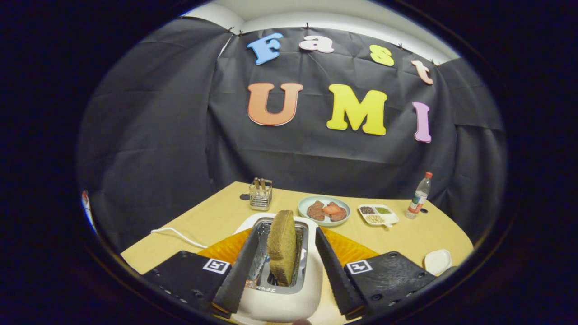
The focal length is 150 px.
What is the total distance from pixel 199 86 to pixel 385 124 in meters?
1.104

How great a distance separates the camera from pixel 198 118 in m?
0.653

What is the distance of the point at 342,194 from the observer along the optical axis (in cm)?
78.5

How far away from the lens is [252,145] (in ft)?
2.547

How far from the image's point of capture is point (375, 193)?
760 millimetres

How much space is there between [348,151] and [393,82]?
2.112 feet

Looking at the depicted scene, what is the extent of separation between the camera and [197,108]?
62.2cm

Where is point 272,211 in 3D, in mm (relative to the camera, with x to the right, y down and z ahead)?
(-77, 190, 506)

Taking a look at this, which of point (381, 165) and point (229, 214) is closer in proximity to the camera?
point (229, 214)

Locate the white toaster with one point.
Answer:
[280,302]

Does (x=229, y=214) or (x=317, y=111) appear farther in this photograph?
(x=317, y=111)

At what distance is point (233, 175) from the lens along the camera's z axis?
2.721 ft

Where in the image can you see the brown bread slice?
[282, 247]

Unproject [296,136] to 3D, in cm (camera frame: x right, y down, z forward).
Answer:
(1.7, -17.8, 75.6)

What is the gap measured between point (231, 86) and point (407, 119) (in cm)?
109.7

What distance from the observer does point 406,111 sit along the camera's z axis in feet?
2.036

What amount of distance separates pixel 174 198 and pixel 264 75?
0.955m

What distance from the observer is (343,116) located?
2.324ft

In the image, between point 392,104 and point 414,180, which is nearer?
point 392,104
